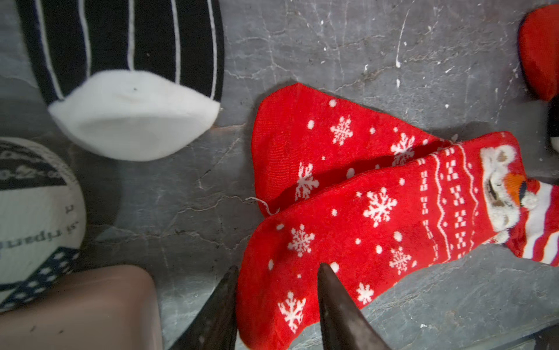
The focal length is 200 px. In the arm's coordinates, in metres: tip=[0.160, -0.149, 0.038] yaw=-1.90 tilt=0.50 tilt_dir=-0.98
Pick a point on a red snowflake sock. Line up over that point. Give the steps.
Red snowflake sock: at (406, 218)
Where the gripper would land: (279, 278)
Offset right in the picture ≈ 0.094 m
Offset up in the picture ≈ 0.015 m
Picture right, in the arm's axes = (cos(yaw), sin(yaw)) = (cos(-1.90), sin(-1.90)) = (-0.323, -0.946)
Picture up, in the arm's axes = (-sin(yaw), cos(yaw)) = (0.946, -0.323)
Move = offset right × picture right + offset up × picture up = 0.094 × (-0.323, -0.946) + 0.015 × (0.946, -0.323) = (-0.016, -0.094) m
Target = tip + move = (0.160, -0.149) + (-0.016, -0.094) = (0.144, -0.243) m
Distance to move = √((-0.016)² + (-0.094)²) = 0.095 m
Lined up before the move (within 0.02 m)? 0.095 ≥ 0.02, so no
